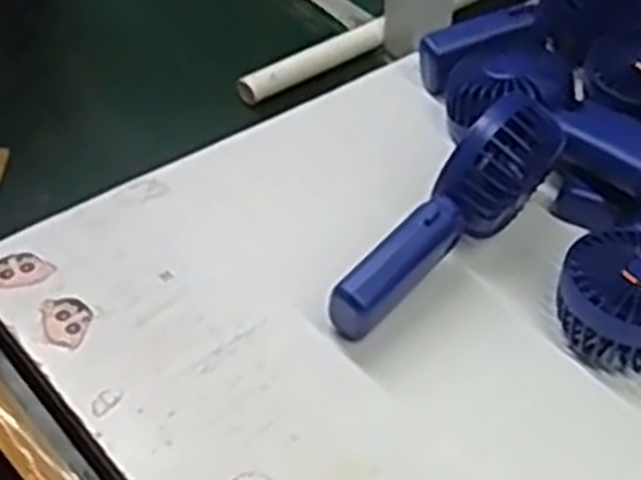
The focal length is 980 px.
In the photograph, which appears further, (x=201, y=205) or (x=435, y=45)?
(x=435, y=45)

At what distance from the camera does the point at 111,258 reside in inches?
23.66

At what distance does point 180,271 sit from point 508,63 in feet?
0.85

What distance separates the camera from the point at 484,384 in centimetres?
52.8

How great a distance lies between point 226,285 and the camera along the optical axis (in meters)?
0.58

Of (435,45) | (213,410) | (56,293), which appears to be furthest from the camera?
(435,45)

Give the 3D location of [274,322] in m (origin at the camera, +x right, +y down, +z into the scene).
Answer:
(-0.026, 0.047, 0.563)

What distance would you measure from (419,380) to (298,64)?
0.31 meters

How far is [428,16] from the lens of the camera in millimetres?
756

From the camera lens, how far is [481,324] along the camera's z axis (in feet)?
1.83

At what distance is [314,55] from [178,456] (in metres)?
0.38

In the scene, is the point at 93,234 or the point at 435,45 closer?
the point at 93,234

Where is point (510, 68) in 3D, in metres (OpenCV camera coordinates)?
(0.127, -0.114, 0.658)

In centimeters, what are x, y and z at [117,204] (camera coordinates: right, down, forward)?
(-12.8, -2.2, 64.0)

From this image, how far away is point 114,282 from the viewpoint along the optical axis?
0.59m

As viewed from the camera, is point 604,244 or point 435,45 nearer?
point 604,244

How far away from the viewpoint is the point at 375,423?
1.678 ft

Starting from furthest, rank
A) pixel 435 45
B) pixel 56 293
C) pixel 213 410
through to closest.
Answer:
pixel 435 45 > pixel 56 293 > pixel 213 410

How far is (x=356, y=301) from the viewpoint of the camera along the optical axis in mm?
523

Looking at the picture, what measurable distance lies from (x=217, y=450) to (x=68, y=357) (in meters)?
0.11

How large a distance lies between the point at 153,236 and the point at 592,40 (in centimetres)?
34.7

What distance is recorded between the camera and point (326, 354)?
0.55m

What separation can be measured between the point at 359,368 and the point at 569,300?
125 mm
